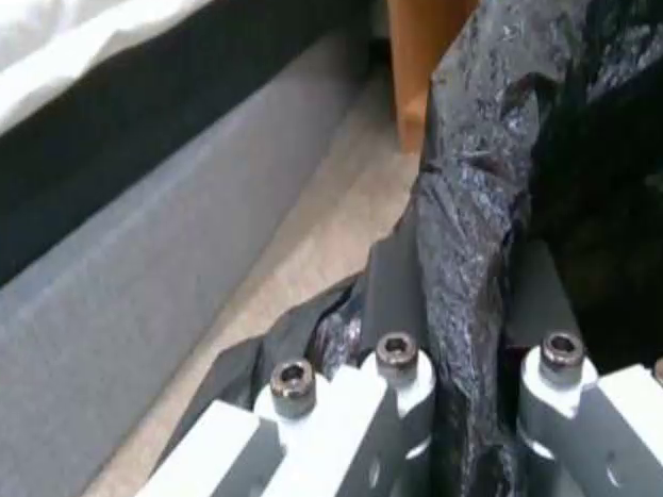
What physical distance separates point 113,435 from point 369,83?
801 millimetres

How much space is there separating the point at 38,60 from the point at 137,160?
15.6 centimetres

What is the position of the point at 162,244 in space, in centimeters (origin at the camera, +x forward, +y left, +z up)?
(65.5, 19.7, 0.5)

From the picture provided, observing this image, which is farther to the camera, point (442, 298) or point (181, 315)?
point (181, 315)

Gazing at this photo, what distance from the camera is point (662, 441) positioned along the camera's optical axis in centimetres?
6.5

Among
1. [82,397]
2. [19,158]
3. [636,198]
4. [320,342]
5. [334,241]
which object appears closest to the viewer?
[320,342]

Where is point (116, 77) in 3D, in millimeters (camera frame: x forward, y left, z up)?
(569, 218, 133)

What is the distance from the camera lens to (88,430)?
602 millimetres

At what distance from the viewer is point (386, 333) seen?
0.307 feet

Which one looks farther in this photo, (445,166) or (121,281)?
(121,281)

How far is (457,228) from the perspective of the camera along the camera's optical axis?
9.7cm

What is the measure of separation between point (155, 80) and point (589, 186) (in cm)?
54.4

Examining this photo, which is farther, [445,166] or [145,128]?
[145,128]

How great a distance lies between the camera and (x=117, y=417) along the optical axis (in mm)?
628

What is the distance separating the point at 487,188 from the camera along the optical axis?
0.323ft

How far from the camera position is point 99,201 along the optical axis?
596 mm

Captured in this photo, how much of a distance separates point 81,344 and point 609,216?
0.548 meters

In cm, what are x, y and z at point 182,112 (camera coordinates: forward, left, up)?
(66.0, 17.7, 12.5)

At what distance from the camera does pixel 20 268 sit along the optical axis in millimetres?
543

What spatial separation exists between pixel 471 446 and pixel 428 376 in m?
0.011

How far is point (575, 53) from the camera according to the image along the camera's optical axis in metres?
0.113

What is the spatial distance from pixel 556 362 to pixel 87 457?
616 mm

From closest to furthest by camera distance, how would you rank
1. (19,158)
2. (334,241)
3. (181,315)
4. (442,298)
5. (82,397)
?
(442,298)
(19,158)
(82,397)
(181,315)
(334,241)
